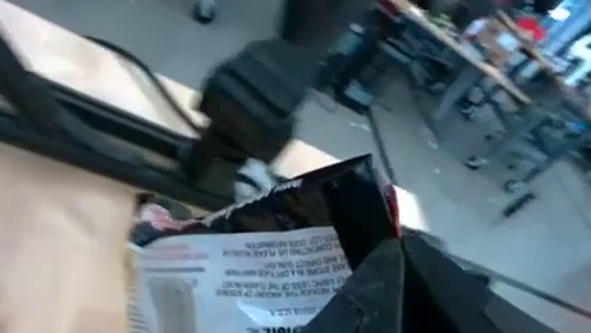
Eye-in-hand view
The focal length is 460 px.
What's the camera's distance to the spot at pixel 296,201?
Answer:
Maybe 128 millimeters.
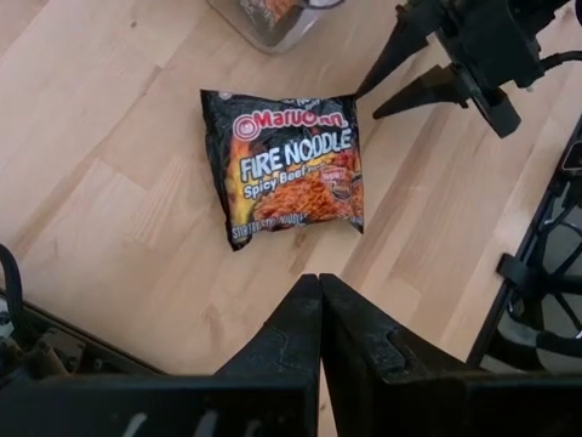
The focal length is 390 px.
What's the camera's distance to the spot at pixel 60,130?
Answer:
Maybe 297 millimeters.
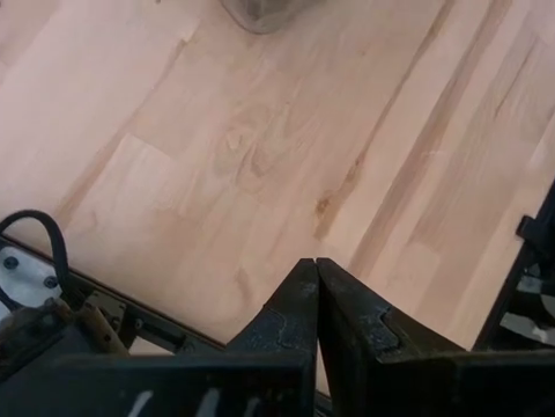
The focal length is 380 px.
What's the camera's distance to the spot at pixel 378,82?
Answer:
Maybe 370 millimeters.
